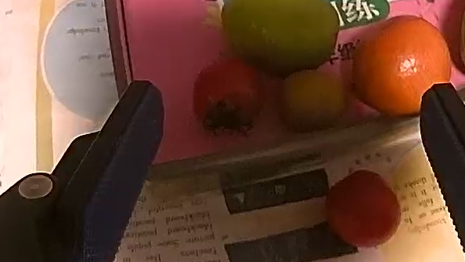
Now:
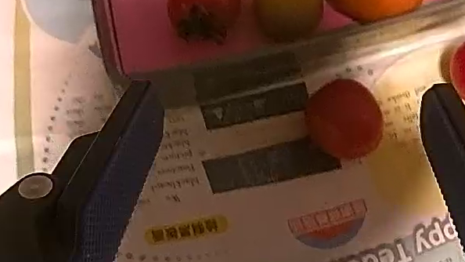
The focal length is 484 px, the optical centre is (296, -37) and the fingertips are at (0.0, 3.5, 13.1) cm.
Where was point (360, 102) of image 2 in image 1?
[378, 192]
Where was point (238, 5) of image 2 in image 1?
[262, 97]
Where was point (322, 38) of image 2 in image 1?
[344, 130]
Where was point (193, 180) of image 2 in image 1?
out of view
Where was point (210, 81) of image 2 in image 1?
[233, 169]
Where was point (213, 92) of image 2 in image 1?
[236, 177]
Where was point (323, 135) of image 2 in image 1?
[341, 223]
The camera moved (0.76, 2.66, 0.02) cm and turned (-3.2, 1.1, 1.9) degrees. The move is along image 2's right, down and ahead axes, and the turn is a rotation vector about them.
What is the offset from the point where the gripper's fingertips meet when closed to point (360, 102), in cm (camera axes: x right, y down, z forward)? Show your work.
Match in image 1: (378, 192)
Lens distortion: too large to triangulate
Estimated depth ≈ 17.1 cm
Right of the camera ≈ 2.3 cm
Down from the camera ≈ 5.1 cm
From the fingertips = (right, down, depth) - fingertips = (2.3, 5.1, 17.1) - (0.0, 3.5, 13.1) = (2.3, 1.6, 4.0) cm
If I closed now, would that point be between the fingertips? no
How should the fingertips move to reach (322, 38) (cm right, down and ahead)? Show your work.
Match in image 1: (344, 130)
Lens distortion: too large to triangulate
Estimated depth ≈ 17.0 cm
Right of the camera = (x - centre x) * depth / focal length = (322 - 296) * 17.0 / 484 = 0.9 cm
Down from the camera = (y - centre y) * depth / focal length = (38 - (-37)) * 17.0 / 484 = 2.6 cm
From the fingertips = (right, down, depth) - fingertips = (0.9, 2.6, 17.0) - (0.0, 3.5, 13.1) = (0.9, -0.9, 3.9) cm
If I closed now, would that point be between the fingertips? no
